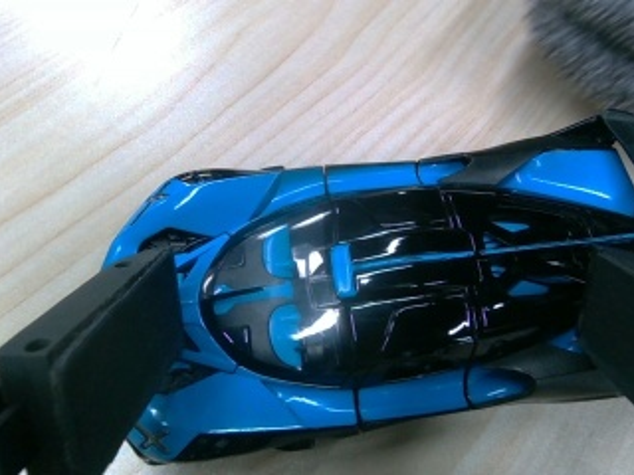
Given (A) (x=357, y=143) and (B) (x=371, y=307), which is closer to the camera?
(B) (x=371, y=307)

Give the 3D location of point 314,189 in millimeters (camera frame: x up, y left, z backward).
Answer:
(12, 1, -109)

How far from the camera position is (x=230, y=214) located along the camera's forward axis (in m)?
0.108

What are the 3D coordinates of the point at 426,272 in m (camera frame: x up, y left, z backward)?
(-0.008, -0.024, -0.094)

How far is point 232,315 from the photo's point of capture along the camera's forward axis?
9.8 cm

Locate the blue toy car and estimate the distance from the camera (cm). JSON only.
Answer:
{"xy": [393, 305], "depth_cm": 9.3}

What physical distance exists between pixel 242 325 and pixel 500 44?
0.144m

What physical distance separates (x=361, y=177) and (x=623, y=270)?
0.061m

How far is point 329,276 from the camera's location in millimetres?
96

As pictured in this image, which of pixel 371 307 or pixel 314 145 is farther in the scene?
pixel 314 145

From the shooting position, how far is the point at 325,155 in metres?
0.142

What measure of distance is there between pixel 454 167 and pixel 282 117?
0.064m

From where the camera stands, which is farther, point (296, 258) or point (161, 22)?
point (161, 22)

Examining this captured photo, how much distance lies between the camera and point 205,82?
153 millimetres

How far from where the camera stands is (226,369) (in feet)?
0.312

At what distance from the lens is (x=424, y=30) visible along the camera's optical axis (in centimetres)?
16.4

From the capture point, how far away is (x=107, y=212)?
133mm
